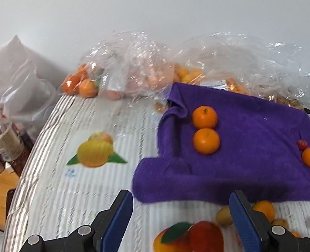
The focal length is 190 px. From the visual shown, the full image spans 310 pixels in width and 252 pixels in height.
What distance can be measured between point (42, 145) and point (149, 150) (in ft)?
0.584

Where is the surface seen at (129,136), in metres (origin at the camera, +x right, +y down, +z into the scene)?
(-0.039, 0.015, 0.290)

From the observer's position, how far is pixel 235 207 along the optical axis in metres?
0.087

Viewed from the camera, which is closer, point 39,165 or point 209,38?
point 39,165

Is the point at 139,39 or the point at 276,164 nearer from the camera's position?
the point at 276,164

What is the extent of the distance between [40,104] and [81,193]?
316 millimetres

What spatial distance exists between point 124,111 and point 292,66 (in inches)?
15.23

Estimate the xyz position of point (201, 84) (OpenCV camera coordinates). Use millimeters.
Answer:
(92, -84, 364)

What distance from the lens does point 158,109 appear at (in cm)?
34.1

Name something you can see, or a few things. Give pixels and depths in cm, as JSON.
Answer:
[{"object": "purple towel", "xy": [245, 153], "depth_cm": 27.1}, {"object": "plastic bags", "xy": [215, 62], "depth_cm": 36.0}]

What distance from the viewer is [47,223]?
177mm

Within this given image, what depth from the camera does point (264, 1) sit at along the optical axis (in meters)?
0.307

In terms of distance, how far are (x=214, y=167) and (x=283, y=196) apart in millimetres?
114

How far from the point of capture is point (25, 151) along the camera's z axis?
354 millimetres

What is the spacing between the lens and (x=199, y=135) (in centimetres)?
25.9

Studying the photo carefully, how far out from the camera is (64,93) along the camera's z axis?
14.04 inches

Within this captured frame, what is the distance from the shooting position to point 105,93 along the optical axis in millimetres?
338

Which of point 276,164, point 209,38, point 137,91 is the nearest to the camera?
point 276,164
